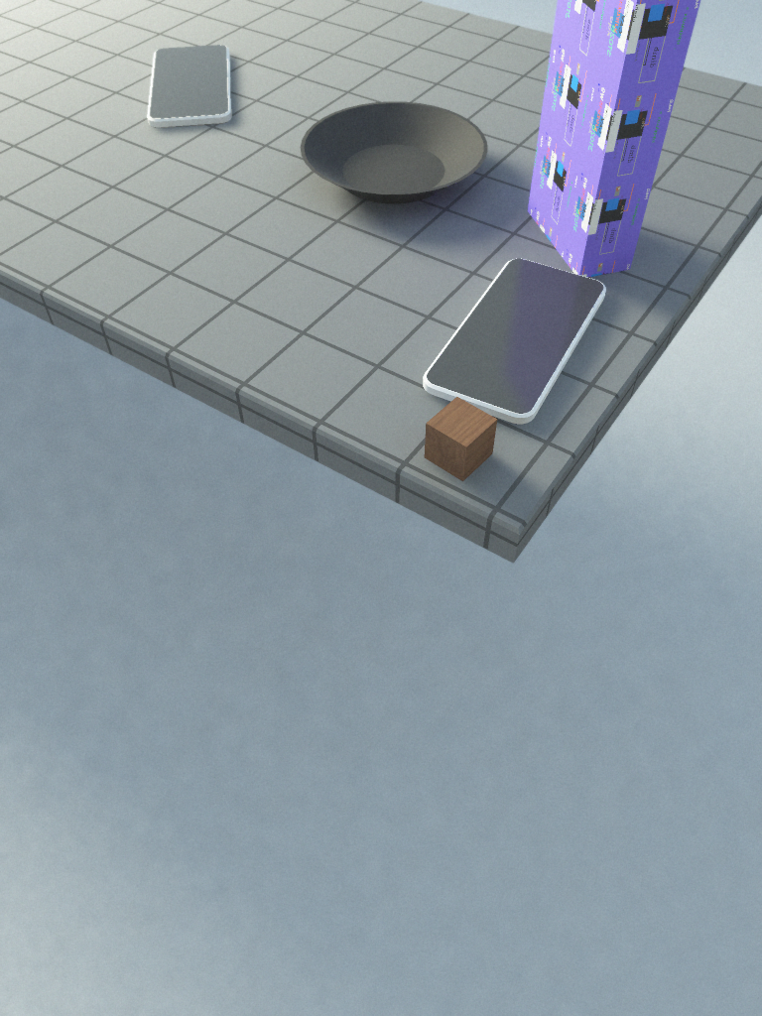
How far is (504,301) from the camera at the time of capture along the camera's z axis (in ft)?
1.78

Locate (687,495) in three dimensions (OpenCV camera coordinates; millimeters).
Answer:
(486, -20, 1313)

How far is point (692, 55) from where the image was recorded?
7.689ft

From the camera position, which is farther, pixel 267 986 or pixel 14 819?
pixel 14 819

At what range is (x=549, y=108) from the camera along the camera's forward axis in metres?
0.56

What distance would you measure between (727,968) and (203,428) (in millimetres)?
1065

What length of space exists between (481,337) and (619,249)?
127 mm

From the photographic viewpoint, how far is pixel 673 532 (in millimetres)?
1267

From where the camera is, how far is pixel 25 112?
2.410 feet

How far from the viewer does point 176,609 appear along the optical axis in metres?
1.19

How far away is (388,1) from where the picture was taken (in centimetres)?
89.0

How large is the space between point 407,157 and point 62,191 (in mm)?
275

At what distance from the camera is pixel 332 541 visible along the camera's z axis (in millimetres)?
1261

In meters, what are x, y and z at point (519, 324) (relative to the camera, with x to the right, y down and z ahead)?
(0.088, -0.117, 0.528)

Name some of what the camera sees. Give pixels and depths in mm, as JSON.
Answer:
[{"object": "plate", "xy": [394, 150], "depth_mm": 679}, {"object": "phone", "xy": [190, 86], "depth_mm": 746}]

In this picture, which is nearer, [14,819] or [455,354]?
[455,354]

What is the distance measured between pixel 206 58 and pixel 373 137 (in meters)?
0.22

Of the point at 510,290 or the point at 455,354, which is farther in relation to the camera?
the point at 510,290
